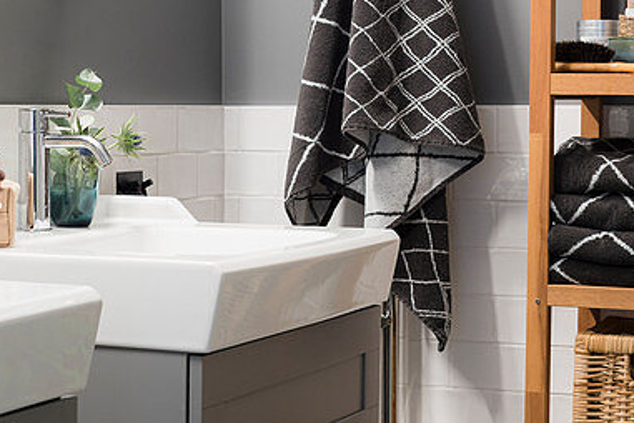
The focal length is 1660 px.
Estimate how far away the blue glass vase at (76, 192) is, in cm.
253.5
